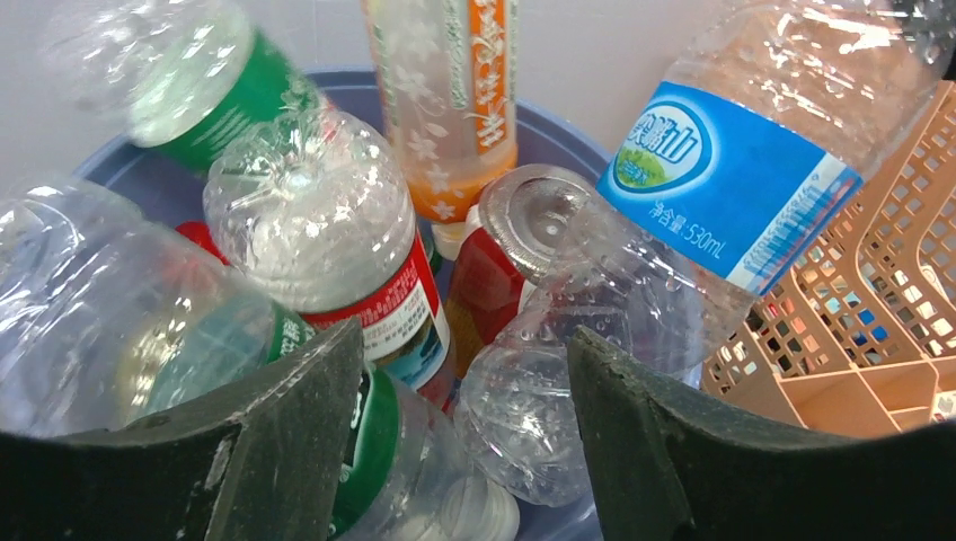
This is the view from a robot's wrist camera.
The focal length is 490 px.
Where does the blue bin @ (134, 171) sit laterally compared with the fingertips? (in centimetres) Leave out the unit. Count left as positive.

+12.9

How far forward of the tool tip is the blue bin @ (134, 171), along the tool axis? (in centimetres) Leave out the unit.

6.9

